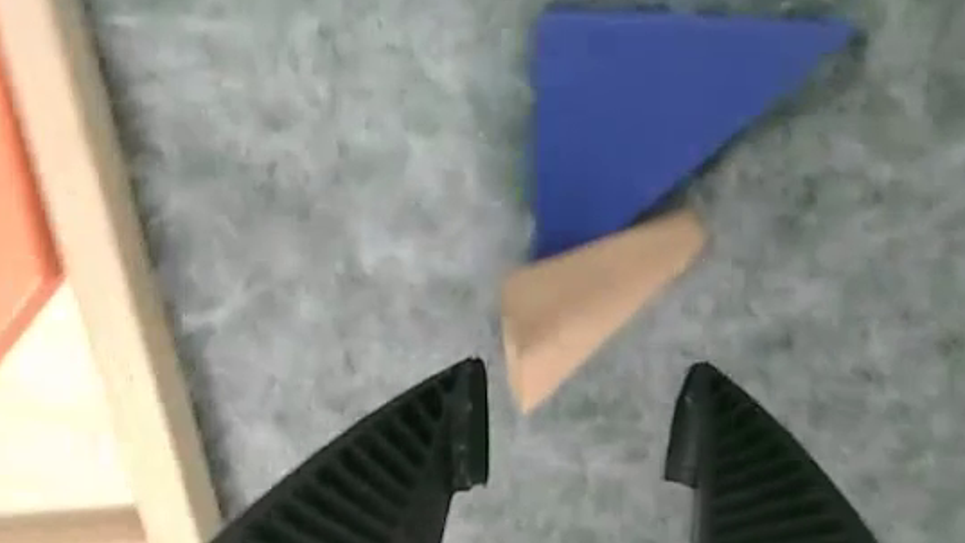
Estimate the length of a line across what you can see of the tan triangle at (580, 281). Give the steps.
Physical size ≈ 1.6 cm
Endpoints: (557, 256), (622, 326)
Size in pixels = sqrt((622 - 557)^2 + (326 - 256)^2) = 96 px
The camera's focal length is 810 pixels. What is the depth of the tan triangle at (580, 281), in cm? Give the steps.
Distance = focal length * physical size / size in pixels = 810 * 1.6 / 96 = 13.5 cm
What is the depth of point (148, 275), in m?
0.146
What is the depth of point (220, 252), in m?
0.146
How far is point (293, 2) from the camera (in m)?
0.132
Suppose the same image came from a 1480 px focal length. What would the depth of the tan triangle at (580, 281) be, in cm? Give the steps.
Distance = focal length * physical size / size in pixels = 1480 * 1.6 / 96 = 24.7 cm
